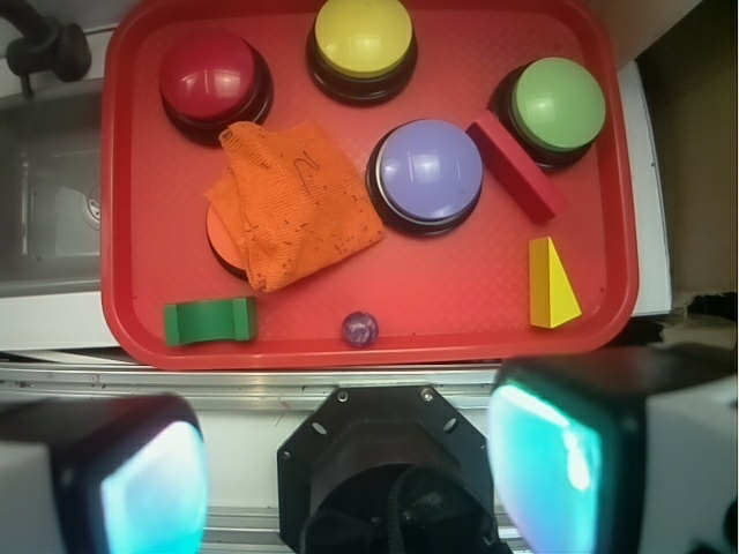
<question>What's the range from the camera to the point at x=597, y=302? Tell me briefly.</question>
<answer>Roughly 29.5 centimeters from the viewpoint.</answer>
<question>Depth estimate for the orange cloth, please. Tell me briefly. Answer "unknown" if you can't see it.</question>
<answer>About 24.0 centimeters from the camera.</answer>
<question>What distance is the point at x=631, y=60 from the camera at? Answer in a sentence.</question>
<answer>Its depth is about 29.8 centimeters.</answer>
